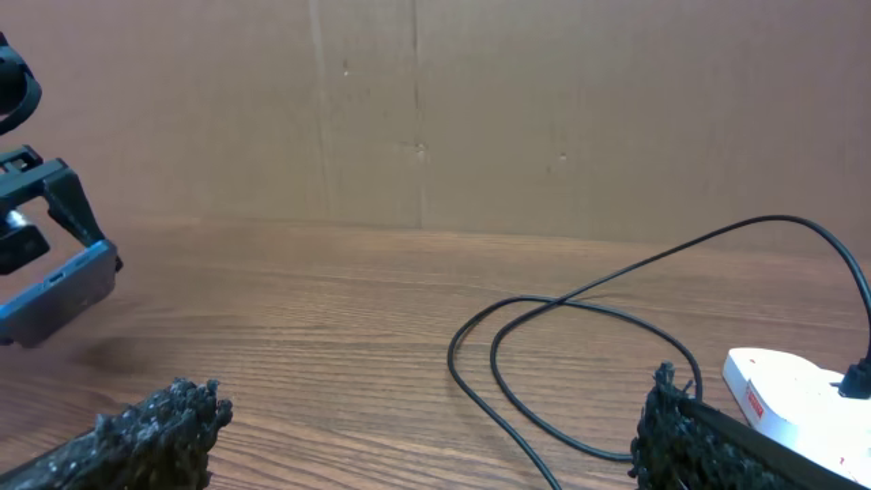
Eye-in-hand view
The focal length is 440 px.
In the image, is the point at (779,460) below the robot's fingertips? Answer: yep
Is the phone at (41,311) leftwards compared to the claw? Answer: yep
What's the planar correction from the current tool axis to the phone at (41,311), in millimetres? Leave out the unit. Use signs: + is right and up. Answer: -264, -93
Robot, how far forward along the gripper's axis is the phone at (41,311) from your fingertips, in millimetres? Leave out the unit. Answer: 175
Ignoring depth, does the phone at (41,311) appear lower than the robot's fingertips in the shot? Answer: nope
